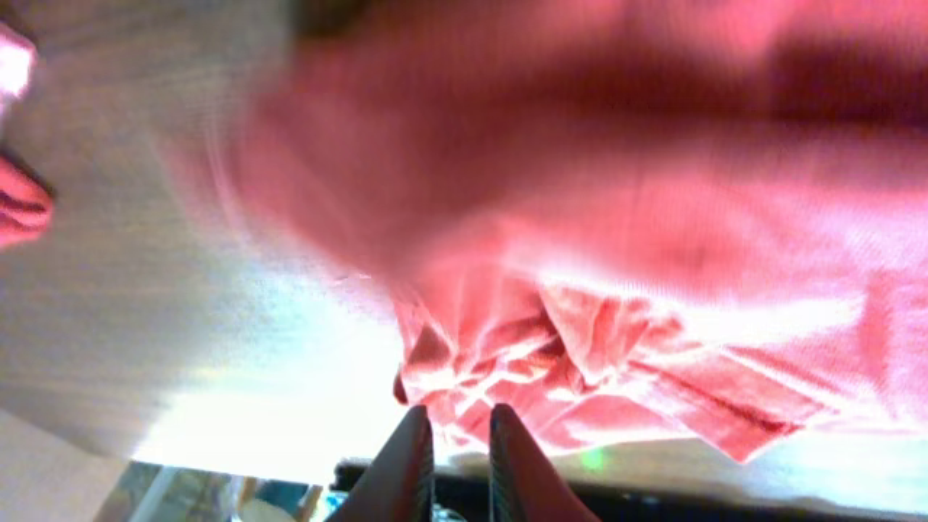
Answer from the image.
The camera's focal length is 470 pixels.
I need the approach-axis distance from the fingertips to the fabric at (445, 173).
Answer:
2.6 in
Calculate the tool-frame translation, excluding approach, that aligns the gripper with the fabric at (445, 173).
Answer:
Left 0.2 in, up 1.3 in
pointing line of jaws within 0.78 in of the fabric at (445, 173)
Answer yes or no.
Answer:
No
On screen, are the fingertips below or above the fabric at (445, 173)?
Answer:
Below
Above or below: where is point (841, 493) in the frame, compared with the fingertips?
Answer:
Below
